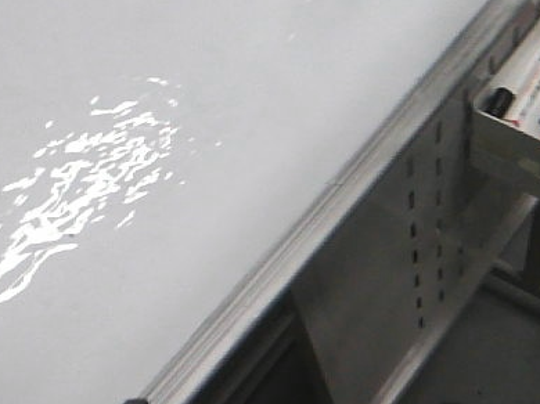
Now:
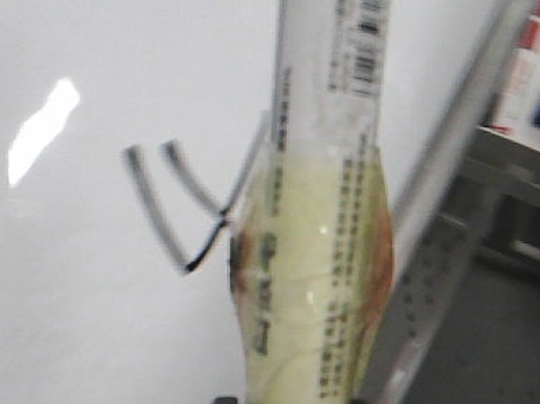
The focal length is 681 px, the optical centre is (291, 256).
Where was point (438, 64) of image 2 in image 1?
[443, 23]
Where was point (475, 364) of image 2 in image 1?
[494, 396]
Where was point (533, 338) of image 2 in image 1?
out of view
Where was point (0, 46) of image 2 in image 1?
out of view
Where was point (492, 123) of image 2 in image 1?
[505, 117]
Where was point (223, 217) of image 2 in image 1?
hidden
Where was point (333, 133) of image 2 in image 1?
out of view
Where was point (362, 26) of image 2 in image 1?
out of view
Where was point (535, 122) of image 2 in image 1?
out of view
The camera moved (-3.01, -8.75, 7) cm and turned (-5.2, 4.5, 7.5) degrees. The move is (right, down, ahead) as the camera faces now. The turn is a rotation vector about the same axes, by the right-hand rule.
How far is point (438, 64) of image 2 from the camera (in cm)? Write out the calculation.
Same point in image 1: (443, 23)
Lens distortion: small
With the camera's turn undone = (443, 23) rotated by (5.2, -4.5, -7.5) degrees = (356, -60)
Shift in y = -60 - 64 = -124 px
Pixels from centre = -60 - 256 = -316 px
Depth = (focal length * move down - pixels from centre * move ahead) / shift = (681 * (-8.75) - (-316) * 7) / (-124) = (-5958.75 - (-2212)) / (-124) = -3746.75 / (-124) = 30.2 cm
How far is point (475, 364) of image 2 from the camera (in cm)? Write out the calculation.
Same point in image 1: (494, 396)
Lens distortion: small
With the camera's turn undone = (494, 396) rotated by (5.2, -4.5, -7.5) degrees = (447, 307)
Shift in y = 307 - 364 = -57 px
Pixels from centre = 307 - 256 = 51 px
Depth = (focal length * move down - pixels from centre * move ahead) / shift = (681 * (-8.75) - 51 * 7) / (-57) = (-5958.75 - 357) / (-57) = -6315.75 / (-57) = 110.8 cm
